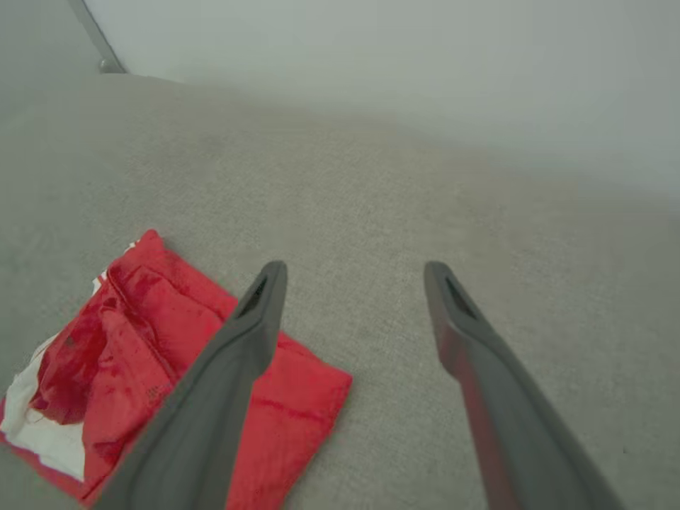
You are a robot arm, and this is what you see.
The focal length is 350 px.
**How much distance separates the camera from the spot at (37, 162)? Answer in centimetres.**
43.8 cm

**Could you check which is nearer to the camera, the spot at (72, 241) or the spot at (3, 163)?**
the spot at (72, 241)

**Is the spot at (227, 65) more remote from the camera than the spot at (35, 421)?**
yes

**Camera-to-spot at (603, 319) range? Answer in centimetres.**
25.7 cm

